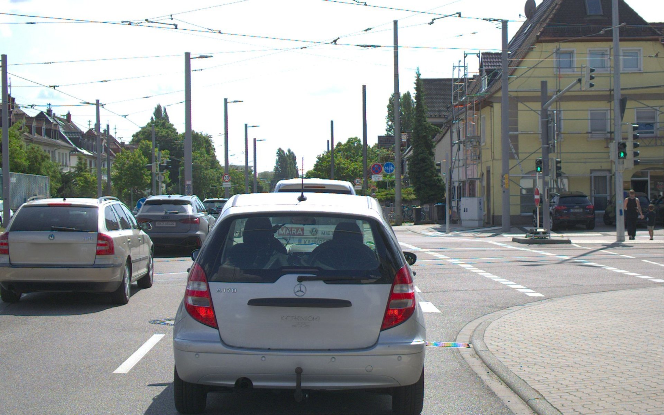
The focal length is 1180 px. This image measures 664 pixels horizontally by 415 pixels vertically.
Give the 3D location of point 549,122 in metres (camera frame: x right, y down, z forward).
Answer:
(10.52, -3.82, 56.85)

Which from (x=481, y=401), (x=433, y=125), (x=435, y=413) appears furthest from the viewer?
(x=433, y=125)

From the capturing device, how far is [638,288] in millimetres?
20541

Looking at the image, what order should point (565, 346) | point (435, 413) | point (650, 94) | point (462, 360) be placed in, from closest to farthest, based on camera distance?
1. point (435, 413)
2. point (462, 360)
3. point (565, 346)
4. point (650, 94)

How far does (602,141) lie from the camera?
56.9 metres

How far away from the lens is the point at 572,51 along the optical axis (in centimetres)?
5684

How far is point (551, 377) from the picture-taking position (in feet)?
33.4

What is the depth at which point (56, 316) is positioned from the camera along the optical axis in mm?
14814

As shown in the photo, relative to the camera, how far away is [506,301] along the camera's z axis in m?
18.0

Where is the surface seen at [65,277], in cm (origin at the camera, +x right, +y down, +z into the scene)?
(-335, 94, 1504)

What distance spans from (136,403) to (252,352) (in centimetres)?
177

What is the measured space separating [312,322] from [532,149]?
50364 millimetres

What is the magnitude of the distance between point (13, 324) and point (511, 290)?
29.1ft

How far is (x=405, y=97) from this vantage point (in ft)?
206

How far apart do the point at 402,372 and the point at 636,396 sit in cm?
244

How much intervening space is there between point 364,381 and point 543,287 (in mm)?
13391

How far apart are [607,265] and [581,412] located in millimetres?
17628

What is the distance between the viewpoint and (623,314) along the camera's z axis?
51.2 feet

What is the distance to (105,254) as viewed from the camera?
1528 centimetres

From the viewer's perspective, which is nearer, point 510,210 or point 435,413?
point 435,413

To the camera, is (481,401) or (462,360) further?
(462,360)

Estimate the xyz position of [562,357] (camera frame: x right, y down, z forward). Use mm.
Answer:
(2264, 1488, 11537)

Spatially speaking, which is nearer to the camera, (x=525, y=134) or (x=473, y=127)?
(x=525, y=134)
